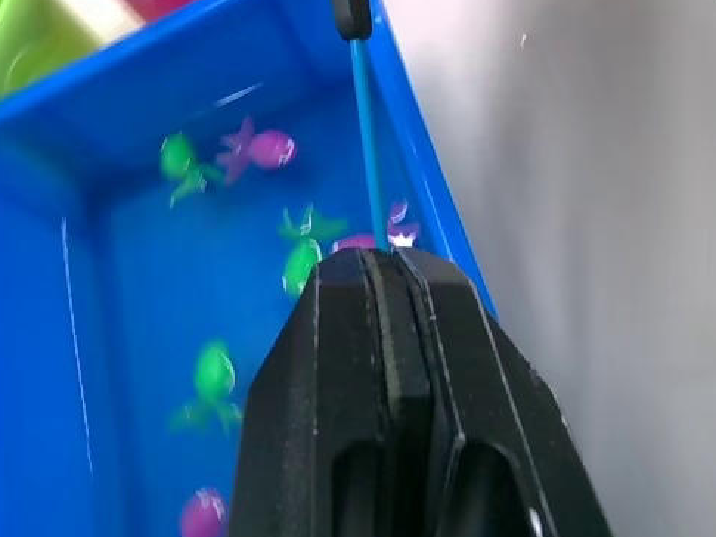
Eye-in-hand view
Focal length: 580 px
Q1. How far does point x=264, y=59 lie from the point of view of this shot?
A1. Close to 24.7 centimetres.

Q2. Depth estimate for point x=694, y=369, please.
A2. 19.9 centimetres or so.

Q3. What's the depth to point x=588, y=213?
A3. Point x=588, y=213 sits about 23.3 centimetres away.

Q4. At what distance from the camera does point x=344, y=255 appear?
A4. It's 8.1 centimetres away.

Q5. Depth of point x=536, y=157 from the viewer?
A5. 24.9 centimetres.

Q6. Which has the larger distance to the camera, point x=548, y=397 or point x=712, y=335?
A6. Point x=712, y=335 is deeper.

